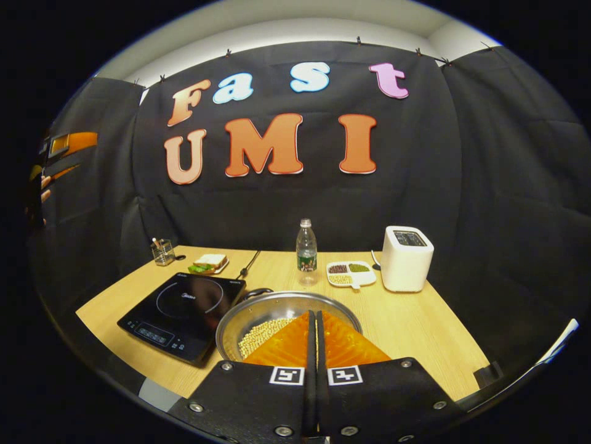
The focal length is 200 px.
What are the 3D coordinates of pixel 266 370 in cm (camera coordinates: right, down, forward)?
(-1.5, 7.1, 6.0)

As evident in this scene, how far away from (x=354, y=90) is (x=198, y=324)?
102.4 cm

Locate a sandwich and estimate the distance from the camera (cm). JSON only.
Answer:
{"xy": [209, 263], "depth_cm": 58.6}

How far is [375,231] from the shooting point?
0.778 m

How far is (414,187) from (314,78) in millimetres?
703

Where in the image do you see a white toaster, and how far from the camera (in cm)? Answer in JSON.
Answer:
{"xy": [406, 258], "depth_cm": 40.5}

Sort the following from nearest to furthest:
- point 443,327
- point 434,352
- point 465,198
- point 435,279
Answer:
point 434,352 → point 443,327 → point 465,198 → point 435,279

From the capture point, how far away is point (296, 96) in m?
0.676

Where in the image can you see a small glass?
(163, 251)

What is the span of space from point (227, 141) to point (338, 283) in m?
0.767

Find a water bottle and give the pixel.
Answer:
(305, 250)

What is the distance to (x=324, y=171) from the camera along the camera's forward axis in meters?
0.754

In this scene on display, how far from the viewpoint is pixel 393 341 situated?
0.273 metres

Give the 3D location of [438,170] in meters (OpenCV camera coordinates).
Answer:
(0.604, -0.258, 0.650)

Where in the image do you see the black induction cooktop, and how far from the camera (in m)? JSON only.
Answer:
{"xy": [184, 312], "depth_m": 0.327}

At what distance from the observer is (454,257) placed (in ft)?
2.058

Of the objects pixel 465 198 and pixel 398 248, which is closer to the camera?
pixel 398 248

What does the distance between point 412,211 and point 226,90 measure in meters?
1.064

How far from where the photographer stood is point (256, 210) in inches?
32.58

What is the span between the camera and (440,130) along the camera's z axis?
1.985 ft

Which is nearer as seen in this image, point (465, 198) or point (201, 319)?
point (201, 319)

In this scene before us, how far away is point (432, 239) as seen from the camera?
708 millimetres

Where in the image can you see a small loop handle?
(258, 291)
